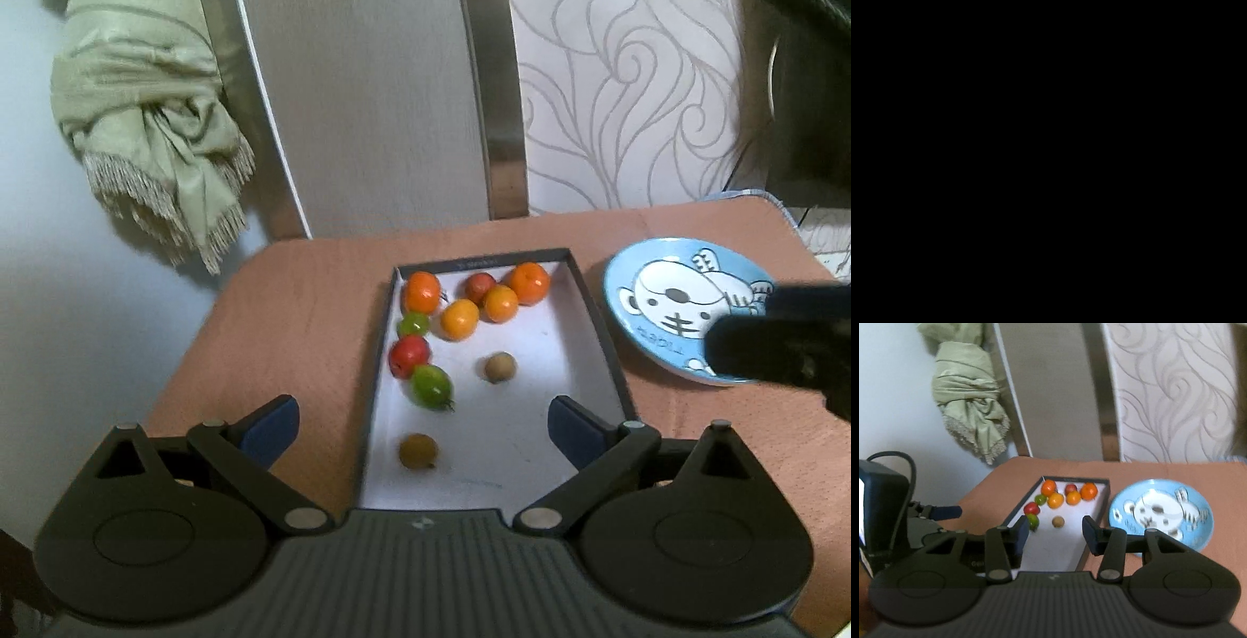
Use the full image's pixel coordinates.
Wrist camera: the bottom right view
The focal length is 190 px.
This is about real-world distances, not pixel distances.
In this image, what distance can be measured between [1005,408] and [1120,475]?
1.522 feet

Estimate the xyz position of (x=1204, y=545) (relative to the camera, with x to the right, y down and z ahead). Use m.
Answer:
(0.234, 0.105, 0.215)

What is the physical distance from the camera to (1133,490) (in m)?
0.382

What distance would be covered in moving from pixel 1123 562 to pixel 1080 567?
8.85 inches

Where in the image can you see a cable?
(913, 473)

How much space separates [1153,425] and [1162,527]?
367 mm

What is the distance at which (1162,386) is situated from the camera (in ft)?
1.473

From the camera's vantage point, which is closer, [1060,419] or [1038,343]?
[1038,343]

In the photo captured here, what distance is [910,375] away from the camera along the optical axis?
0.436m

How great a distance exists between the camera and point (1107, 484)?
41.2 centimetres

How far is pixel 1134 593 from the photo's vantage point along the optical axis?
0.045 m

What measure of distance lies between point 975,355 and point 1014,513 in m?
0.515

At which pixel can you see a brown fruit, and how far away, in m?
[1058,522], 0.371 m

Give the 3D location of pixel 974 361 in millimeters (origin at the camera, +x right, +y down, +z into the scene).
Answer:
(-256, -381, 490)

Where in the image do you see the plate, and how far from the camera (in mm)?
[1160, 513], 336 mm

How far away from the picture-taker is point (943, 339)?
16.90 inches

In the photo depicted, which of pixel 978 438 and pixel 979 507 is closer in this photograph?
pixel 979 507

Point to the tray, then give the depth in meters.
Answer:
[1104,500], 0.369 meters

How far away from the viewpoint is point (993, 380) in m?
0.565

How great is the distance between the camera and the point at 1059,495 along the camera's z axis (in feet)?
1.388

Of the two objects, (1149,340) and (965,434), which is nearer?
(1149,340)
